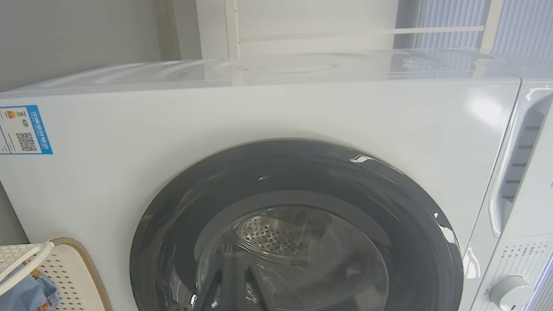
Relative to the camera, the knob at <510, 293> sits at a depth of 46 centimeters.
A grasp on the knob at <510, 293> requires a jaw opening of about 5 centimeters.
